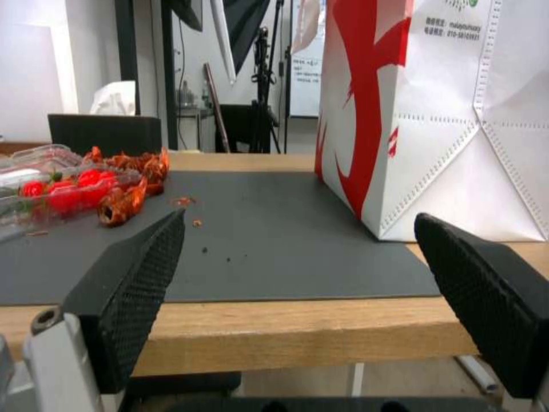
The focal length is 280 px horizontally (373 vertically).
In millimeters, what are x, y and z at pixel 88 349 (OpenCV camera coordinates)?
(-46, 26, 68)

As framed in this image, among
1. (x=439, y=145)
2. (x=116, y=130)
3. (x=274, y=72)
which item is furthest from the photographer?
(x=274, y=72)

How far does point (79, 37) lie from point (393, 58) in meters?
0.85

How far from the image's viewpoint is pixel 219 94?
276.7cm

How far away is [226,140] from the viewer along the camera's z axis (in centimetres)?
269.0

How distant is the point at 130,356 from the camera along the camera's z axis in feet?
0.26

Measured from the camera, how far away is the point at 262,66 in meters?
2.09

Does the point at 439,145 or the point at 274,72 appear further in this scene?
the point at 274,72

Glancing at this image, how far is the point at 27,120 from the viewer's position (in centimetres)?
70.9

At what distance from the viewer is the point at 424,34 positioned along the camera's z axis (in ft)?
0.82

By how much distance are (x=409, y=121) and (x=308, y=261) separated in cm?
14.1

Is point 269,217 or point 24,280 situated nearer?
point 24,280

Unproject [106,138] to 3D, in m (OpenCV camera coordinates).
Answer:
(-0.414, -0.132, 0.679)

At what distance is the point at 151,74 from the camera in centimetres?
109.4

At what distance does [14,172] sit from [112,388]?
1.542 ft

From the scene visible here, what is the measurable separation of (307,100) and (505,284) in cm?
269.3

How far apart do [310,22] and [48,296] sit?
12.56 inches

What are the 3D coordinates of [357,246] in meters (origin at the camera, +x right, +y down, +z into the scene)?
(0.084, 0.028, 0.279)

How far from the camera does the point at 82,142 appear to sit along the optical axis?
0.67 m

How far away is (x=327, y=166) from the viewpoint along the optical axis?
44.8 cm

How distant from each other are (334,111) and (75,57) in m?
0.74

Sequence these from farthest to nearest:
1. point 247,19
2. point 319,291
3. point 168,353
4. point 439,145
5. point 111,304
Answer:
point 247,19
point 439,145
point 319,291
point 168,353
point 111,304

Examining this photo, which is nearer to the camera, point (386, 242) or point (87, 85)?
point (386, 242)
